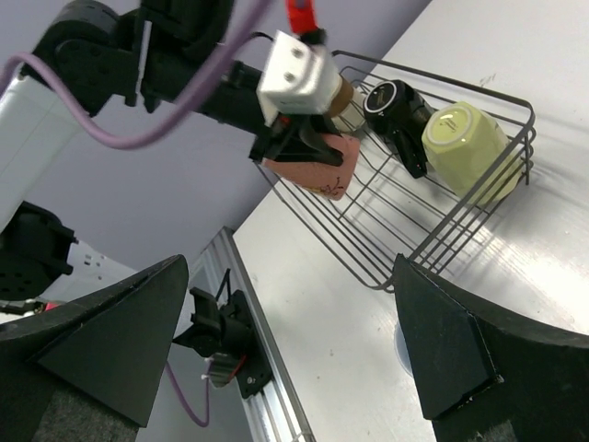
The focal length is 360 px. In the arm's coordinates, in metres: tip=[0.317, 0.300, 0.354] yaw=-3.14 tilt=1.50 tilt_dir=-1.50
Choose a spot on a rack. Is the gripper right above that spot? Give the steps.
Rack: pixel (391, 214)
Going straight down, the gripper lands at: (521, 381)
Error right in the picture ≈ -0.107 m
Error up in the picture ≈ 0.249 m
Picture right, in the arm's axes = (cos(yaw), sin(yaw)) = (cos(-3.14), sin(-3.14)) = (-1.000, -0.002)
Picture up, in the arm's axes = (-sin(yaw), cos(yaw)) = (0.002, -1.000)
Move = error right × picture right + error up × picture up = -0.107 × (-1.000, -0.002) + 0.249 × (0.002, -1.000) = (0.107, -0.249) m
Target = tip + move = (0.317, 0.300) + (0.107, -0.249) = (0.424, 0.051) m
Length of the move = √(0.107² + (-0.249)²) = 0.271 m
Lined up (within 0.02 m)? 0.271 ≥ 0.02, so no
